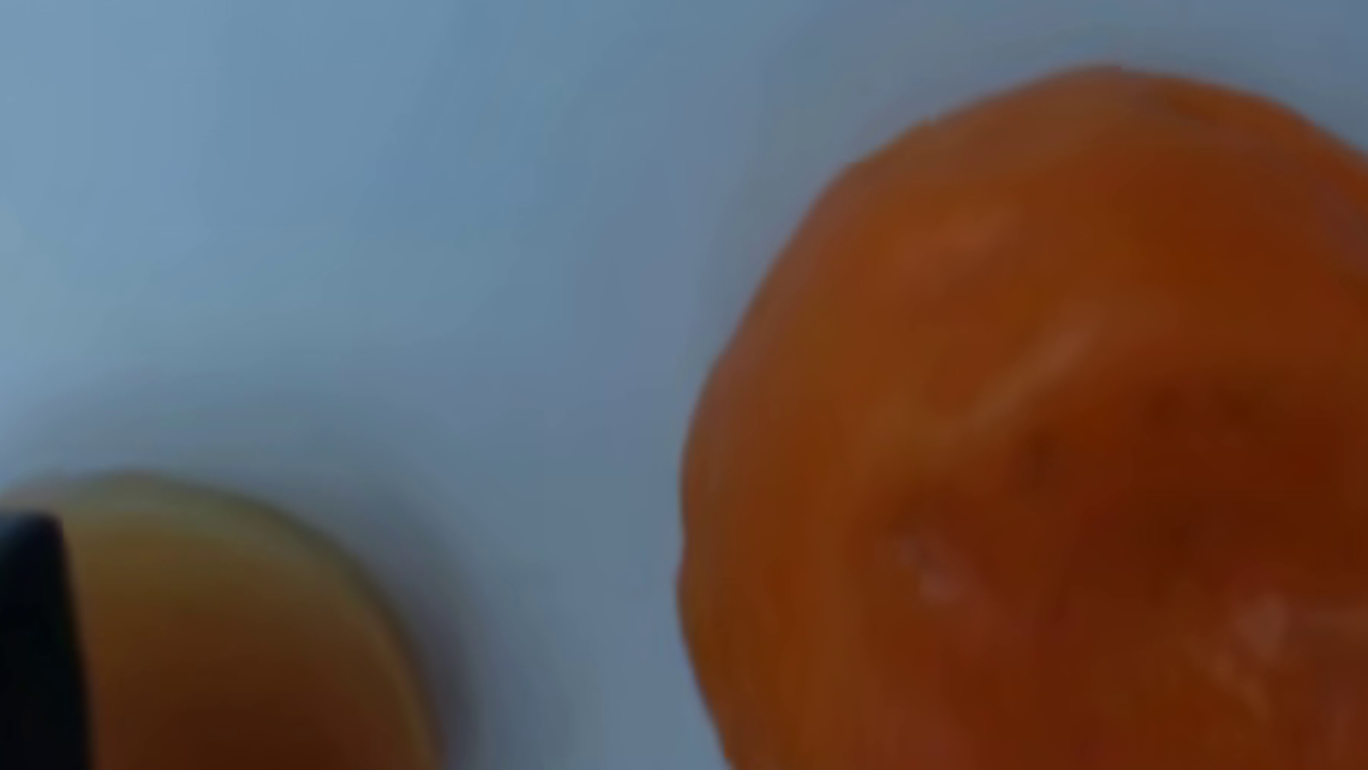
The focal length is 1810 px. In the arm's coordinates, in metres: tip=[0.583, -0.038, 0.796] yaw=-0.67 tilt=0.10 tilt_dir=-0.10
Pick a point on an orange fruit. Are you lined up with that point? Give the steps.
Orange fruit: at (1125, 446)
Spot straight below the gripper: (765, 410)
Error right in the image: about 0.024 m
Error up in the image: about 0.005 m
Image right, in the arm's axes = (cos(yaw), sin(yaw)) = (cos(-0.67), sin(-0.67)) = (0.784, -0.621)
Image up, in the arm's axes = (-sin(yaw), cos(yaw)) = (0.621, 0.784)
Move = error right * image right + error up * image up = 0.024 * (0.784, -0.621) + 0.005 * (0.621, 0.784) = (0.022, -0.011) m
New position = tip + move = (0.583, -0.038) + (0.022, -0.011) = (0.605, -0.049) m
Length of the move = sqrt(0.022^2 + (-0.011)^2) = 0.025 m
Lined up (within 0.02 m)? 0.025 >= 0.02, so no
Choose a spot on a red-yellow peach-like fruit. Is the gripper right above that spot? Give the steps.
Red-yellow peach-like fruit: at (199, 660)
Spot straight below the gripper: (765, 410)
Error right in the image: about -0.048 m
Error up in the image: about -0.028 m
Image right, in the arm's axes = (cos(yaw), sin(yaw)) = (cos(-0.67), sin(-0.67)) = (0.784, -0.621)
Image up, in the arm's axes = (-sin(yaw), cos(yaw)) = (0.621, 0.784)
Move = error right * image right + error up * image up = -0.048 * (0.784, -0.621) + (-0.028) * (0.621, 0.784) = (-0.055, 0.008) m
New position = tip + move = (0.583, -0.038) + (-0.055, 0.008) = (0.528, -0.030) m
Length of the move = sqrt((-0.055)^2 + 0.008^2) = 0.056 m
Lined up (within 0.02 m)? 0.056 >= 0.02, so no
